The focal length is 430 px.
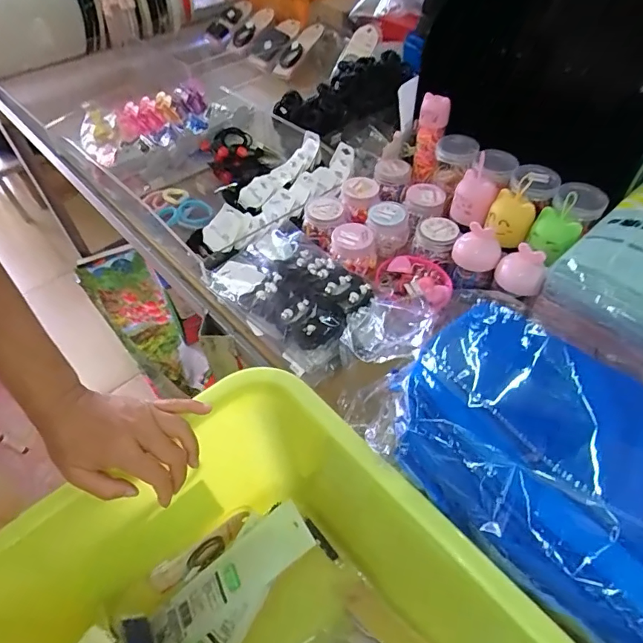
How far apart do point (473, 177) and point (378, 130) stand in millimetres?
279

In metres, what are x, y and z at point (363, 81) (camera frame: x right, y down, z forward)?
(0.078, -0.447, 0.808)

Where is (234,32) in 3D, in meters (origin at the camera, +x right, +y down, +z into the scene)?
(-0.224, -0.749, 1.126)

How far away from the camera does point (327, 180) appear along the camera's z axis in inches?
25.85

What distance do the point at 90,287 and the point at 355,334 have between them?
111.7 centimetres

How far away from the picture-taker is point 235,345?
0.50 m

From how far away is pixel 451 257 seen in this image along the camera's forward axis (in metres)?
0.55

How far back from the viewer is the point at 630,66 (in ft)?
2.29

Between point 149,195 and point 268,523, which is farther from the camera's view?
point 149,195

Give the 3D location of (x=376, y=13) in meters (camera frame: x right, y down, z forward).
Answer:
(0.121, -0.672, 0.949)

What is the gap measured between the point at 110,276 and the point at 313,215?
1.02m

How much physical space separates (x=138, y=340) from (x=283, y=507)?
773 millimetres

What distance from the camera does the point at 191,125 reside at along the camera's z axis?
2.498ft

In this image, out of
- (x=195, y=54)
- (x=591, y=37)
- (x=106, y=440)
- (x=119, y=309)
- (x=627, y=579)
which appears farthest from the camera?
(x=119, y=309)

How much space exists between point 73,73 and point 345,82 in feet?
2.32

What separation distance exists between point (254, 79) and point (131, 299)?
0.70 meters

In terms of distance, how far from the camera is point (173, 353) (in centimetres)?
115.8

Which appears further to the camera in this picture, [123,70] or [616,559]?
[123,70]

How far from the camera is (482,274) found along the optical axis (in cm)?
50.8

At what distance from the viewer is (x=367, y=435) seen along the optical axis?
1.261ft

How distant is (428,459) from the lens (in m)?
0.35

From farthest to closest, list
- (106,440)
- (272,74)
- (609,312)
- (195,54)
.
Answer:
(195,54) > (272,74) > (609,312) > (106,440)

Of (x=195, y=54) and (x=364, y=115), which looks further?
(x=195, y=54)
